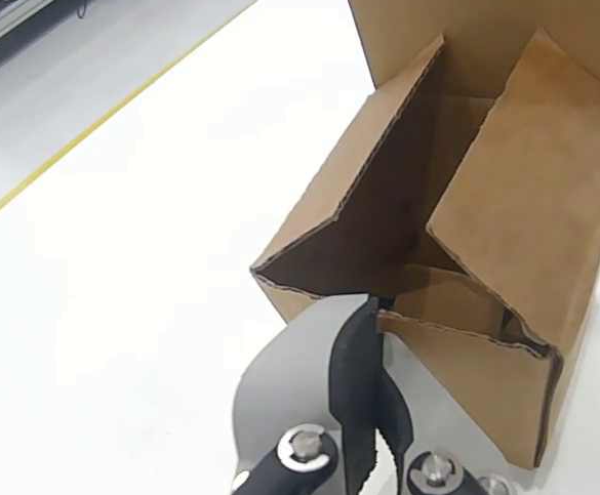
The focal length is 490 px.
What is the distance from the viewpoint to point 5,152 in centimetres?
208.6

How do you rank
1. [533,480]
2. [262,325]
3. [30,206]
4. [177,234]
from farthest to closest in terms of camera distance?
[30,206]
[177,234]
[262,325]
[533,480]

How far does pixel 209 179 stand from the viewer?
12.81 inches

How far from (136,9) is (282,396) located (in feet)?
9.322

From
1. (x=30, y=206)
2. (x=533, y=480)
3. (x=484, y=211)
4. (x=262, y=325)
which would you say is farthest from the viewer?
(x=30, y=206)

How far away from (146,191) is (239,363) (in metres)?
0.163

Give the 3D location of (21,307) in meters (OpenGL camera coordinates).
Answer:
(-0.165, -0.036, -0.309)

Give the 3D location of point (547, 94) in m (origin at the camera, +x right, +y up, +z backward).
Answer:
(0.067, 0.042, -0.134)

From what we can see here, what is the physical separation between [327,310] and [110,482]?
0.508ft

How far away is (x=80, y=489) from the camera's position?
20.7cm

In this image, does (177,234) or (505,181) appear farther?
(177,234)

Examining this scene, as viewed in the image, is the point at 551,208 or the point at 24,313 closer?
the point at 551,208

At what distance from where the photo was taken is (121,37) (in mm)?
2435

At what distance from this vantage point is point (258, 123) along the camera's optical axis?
0.349 m

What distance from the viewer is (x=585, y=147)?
12.5cm

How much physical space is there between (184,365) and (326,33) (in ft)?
0.918

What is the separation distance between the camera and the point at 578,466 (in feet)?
0.461

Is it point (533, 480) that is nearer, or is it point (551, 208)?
point (551, 208)

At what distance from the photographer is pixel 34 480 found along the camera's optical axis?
8.66 inches

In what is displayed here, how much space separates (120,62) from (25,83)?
0.529 m

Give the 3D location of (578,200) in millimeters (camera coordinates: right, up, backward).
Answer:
(68, 12, -115)

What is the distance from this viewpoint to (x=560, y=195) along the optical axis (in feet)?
0.379

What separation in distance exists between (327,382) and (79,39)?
2.870m
